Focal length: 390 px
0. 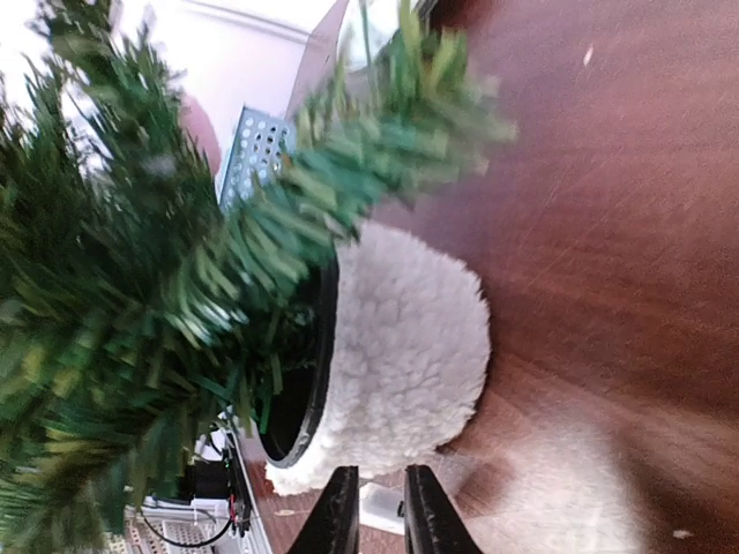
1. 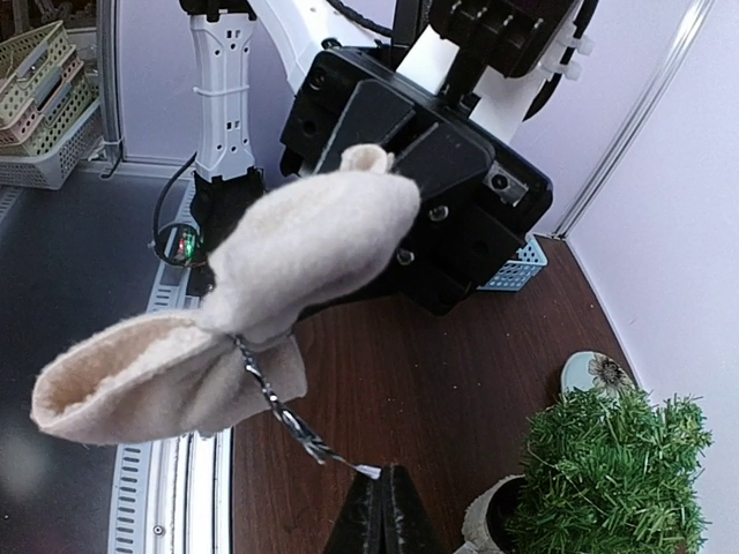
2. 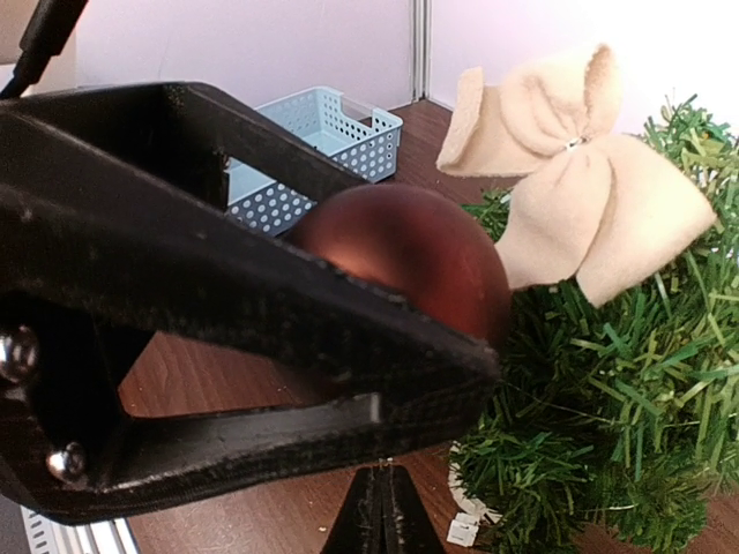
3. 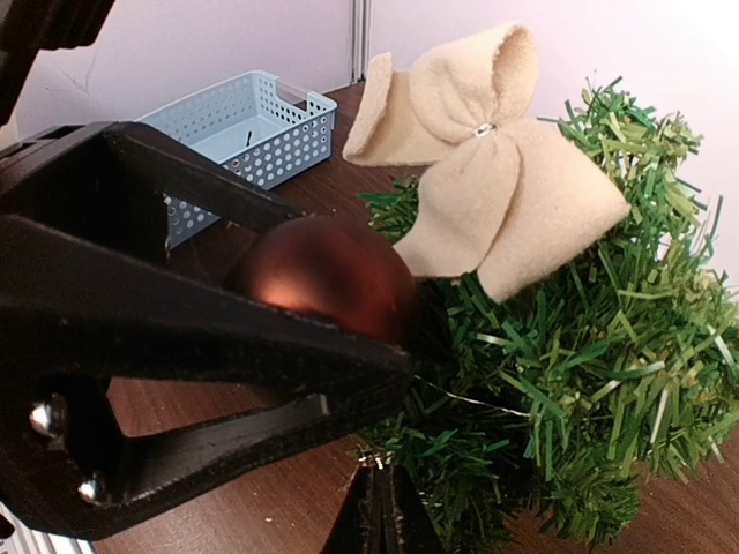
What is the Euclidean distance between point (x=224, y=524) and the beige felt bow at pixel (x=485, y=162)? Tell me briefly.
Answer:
approx 308 mm
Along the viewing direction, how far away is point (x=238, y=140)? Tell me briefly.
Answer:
It's roughly 565 mm from the lens.
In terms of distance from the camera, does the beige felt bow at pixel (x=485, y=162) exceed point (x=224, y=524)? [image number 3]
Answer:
No
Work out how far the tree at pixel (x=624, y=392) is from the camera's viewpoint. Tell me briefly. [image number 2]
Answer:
85 mm or so.
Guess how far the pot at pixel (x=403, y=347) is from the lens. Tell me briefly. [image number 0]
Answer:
The pot at pixel (x=403, y=347) sits about 115 mm away.
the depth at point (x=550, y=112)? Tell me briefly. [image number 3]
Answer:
Somewhere near 505 mm.
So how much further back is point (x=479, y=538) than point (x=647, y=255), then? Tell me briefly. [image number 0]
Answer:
Point (x=479, y=538) sits 31 mm further back.
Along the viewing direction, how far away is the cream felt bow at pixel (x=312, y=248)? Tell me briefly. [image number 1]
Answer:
Roughly 58 mm from the viewpoint.
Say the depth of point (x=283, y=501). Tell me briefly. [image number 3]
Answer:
Around 266 mm.
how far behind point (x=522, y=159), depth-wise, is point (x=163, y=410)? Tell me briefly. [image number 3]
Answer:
It's 203 mm farther away.
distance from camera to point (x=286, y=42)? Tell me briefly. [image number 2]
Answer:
559 mm.
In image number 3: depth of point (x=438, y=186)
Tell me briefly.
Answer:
It's 117 mm away.
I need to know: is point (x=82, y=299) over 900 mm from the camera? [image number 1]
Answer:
No
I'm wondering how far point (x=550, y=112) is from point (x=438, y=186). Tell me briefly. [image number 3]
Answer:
Roughly 503 mm.
